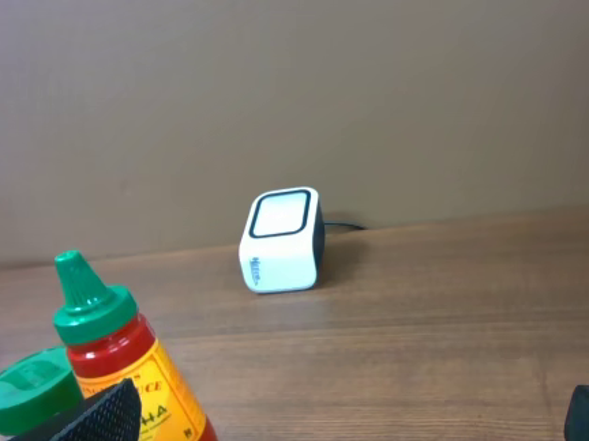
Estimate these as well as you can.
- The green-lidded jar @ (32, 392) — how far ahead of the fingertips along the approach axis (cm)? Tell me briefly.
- 15.2 cm forward.
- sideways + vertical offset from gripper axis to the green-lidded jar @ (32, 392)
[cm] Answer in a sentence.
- Shift 21.6 cm to the left and 14.2 cm down.
